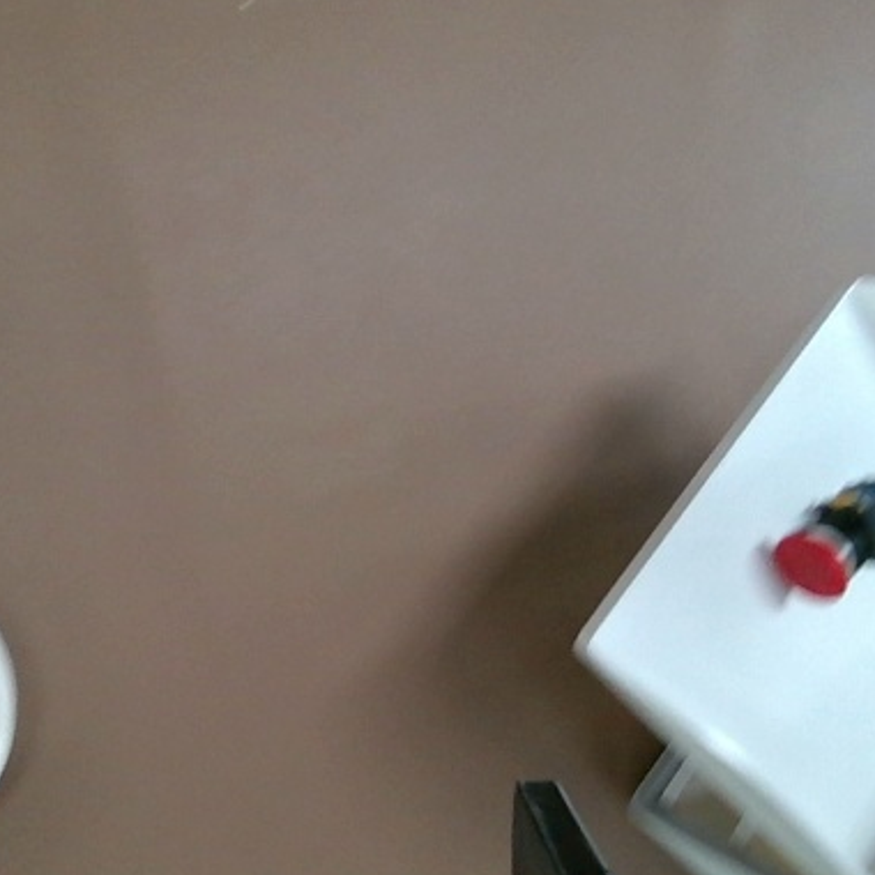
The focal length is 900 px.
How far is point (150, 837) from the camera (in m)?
0.517
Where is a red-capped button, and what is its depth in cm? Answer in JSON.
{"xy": [813, 560], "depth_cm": 44.8}
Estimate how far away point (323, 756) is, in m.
0.547
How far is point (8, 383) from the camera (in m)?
0.488
